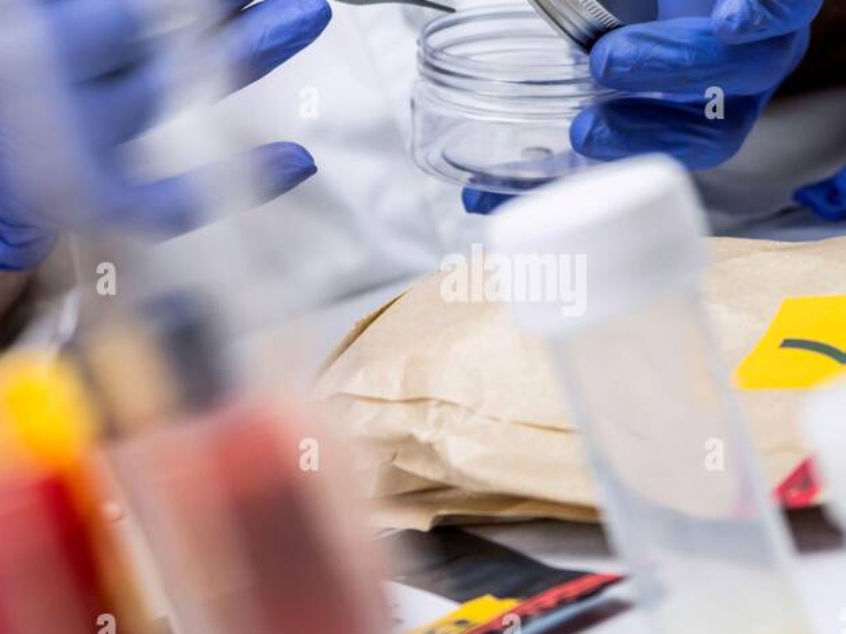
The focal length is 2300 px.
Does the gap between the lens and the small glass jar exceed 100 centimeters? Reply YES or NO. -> NO
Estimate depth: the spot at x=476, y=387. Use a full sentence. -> Along the camera's viewing axis, the spot at x=476, y=387 is 58.0 centimeters out.
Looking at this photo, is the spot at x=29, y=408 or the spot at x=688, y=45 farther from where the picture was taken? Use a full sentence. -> Of the spot at x=29, y=408 and the spot at x=688, y=45, the one sitting further away is the spot at x=688, y=45.
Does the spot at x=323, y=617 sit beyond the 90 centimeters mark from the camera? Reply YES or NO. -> NO
